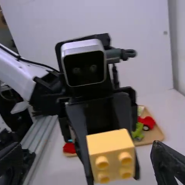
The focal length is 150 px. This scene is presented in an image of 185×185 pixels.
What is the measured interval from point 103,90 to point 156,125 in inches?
19.07

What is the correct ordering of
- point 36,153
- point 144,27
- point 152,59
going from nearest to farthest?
point 36,153 → point 144,27 → point 152,59

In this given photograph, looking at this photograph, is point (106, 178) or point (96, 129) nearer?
point (106, 178)

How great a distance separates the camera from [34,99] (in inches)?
10.75

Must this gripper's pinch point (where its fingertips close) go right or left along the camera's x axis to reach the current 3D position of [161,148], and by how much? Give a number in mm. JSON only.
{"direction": "right", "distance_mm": 41}

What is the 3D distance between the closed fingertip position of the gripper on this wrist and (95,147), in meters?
0.014

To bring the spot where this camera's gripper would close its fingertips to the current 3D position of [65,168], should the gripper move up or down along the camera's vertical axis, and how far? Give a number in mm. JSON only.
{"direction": "down", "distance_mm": 225}

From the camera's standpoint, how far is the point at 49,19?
0.735 m

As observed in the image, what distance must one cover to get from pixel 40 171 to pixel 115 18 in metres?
0.739

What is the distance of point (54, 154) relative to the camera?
590mm

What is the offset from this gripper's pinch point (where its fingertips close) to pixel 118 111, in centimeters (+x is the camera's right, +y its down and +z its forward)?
(3.1, -1.6, 6.3)

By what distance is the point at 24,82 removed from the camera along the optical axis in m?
0.269

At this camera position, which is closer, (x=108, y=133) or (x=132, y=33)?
(x=108, y=133)

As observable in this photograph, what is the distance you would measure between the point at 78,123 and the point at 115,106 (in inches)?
1.73

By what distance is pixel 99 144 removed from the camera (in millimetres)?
108

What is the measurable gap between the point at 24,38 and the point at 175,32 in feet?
2.498

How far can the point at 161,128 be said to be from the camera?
0.584 metres

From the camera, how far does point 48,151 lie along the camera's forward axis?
0.613 metres

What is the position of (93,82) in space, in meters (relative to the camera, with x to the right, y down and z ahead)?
(0.001, -0.011, 0.171)

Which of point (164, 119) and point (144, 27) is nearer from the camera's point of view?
point (164, 119)

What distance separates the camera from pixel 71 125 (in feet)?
0.505

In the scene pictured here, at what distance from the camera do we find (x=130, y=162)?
0.103 m

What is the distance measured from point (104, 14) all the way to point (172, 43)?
375 mm

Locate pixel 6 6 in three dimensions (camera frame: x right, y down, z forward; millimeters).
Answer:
(-418, -418, 709)

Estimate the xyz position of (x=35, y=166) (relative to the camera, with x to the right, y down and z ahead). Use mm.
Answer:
(-209, 272, 539)

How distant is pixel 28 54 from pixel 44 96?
637mm

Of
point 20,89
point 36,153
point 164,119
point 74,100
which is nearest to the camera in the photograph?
point 74,100
